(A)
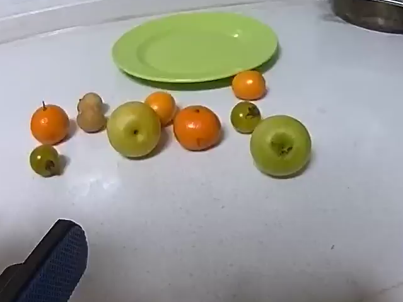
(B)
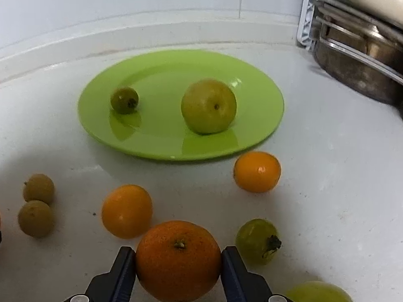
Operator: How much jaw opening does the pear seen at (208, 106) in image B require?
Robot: I'd say 0.047 metres.
